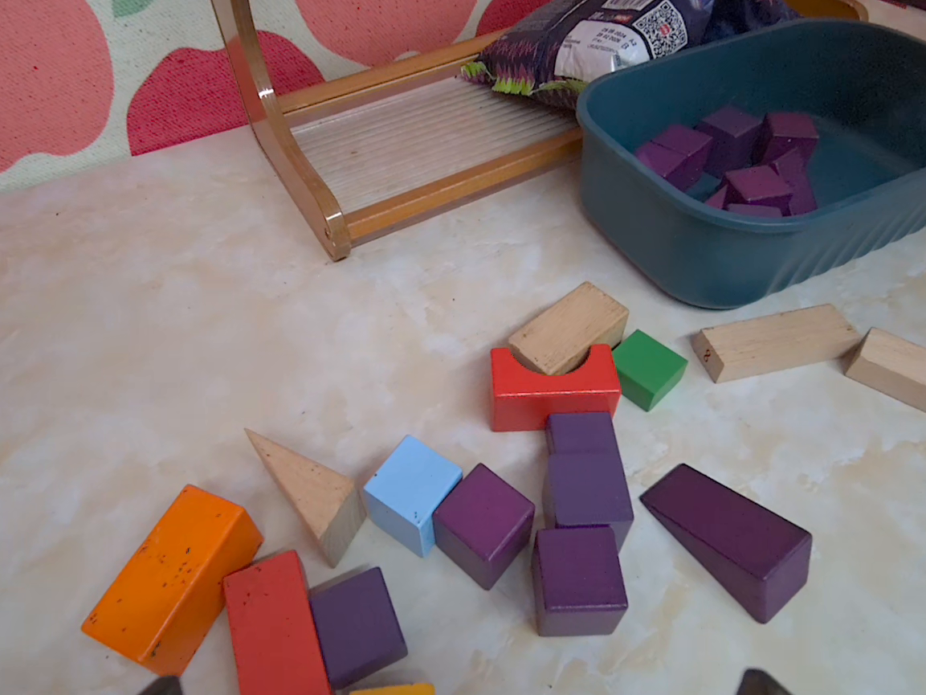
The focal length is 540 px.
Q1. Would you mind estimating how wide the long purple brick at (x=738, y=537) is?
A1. My estimate is 31 mm.

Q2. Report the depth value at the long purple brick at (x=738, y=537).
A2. It's roughly 212 mm from the lens.

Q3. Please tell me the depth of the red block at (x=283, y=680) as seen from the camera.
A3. It's roughly 190 mm from the lens.

